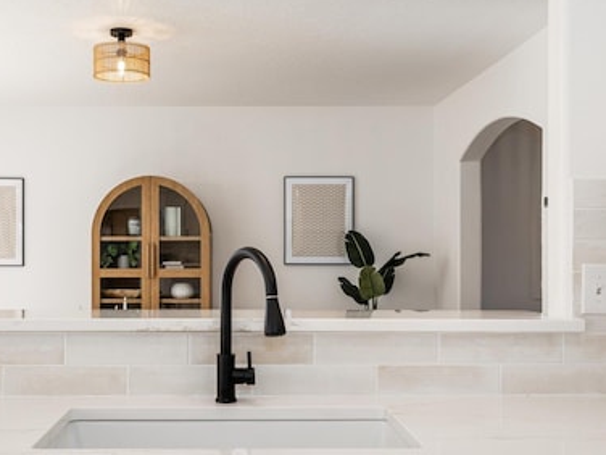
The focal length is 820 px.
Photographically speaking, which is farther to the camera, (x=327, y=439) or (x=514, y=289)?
(x=514, y=289)

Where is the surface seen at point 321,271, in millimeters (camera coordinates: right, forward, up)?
(149, 6765, -364)

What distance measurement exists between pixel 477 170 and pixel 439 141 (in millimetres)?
691

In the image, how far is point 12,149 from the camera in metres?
6.65

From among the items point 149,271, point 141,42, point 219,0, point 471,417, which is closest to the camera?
point 471,417

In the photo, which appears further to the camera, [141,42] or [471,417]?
[141,42]

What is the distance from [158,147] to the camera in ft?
22.1

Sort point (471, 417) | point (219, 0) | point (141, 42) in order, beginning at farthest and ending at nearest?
point (141, 42), point (219, 0), point (471, 417)

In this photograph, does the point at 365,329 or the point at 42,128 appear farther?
the point at 42,128

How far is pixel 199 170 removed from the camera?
6722 mm

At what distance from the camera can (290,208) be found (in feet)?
22.1

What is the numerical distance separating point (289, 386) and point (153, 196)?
4579 mm

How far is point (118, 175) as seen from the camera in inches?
264

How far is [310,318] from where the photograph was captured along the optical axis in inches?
74.9

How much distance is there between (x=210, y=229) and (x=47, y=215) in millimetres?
1417

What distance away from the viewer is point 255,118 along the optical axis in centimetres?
677

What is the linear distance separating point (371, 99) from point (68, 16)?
2907mm

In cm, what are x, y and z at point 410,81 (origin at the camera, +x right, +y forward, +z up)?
(74, 581, 101)

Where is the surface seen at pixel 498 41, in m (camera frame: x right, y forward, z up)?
(1.08, 4.69, 1.03)

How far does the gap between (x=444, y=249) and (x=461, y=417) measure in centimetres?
492

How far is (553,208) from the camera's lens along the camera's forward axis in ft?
6.67

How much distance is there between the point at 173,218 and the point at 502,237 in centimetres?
251

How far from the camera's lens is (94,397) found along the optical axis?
5.87 ft
